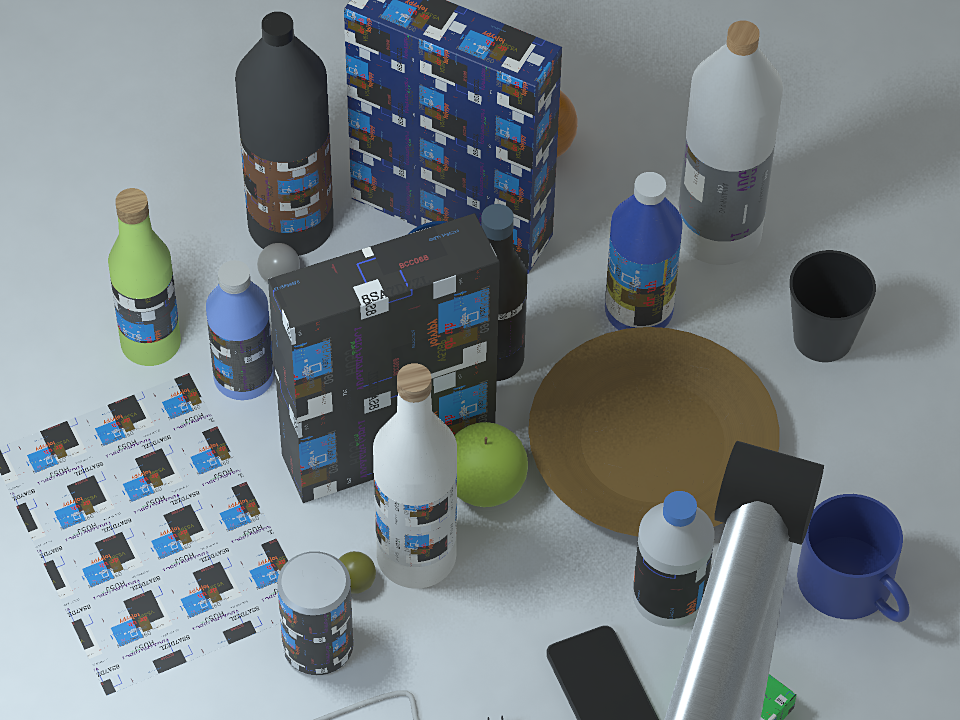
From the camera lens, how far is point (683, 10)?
3.326 meters

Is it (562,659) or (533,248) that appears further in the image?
(533,248)

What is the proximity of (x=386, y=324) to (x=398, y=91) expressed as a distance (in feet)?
1.017

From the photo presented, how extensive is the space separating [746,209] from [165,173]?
23.79 inches

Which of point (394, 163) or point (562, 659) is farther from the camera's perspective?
point (394, 163)

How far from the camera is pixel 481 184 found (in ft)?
9.990

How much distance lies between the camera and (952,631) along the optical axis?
290.1 cm

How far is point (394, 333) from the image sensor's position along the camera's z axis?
9.182ft

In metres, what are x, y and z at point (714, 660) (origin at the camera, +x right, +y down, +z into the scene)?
(0.165, 0.211, 2.176)

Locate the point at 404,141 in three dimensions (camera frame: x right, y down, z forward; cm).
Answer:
(-7.4, -21.6, 305.2)

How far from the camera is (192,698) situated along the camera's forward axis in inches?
112.33

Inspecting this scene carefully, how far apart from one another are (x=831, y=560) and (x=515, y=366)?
0.368 metres

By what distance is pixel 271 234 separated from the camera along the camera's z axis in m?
3.111

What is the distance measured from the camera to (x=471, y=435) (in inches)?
115.43

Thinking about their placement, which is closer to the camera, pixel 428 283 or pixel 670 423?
pixel 428 283

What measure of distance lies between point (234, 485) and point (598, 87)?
61.4cm

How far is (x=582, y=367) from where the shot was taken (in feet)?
9.989
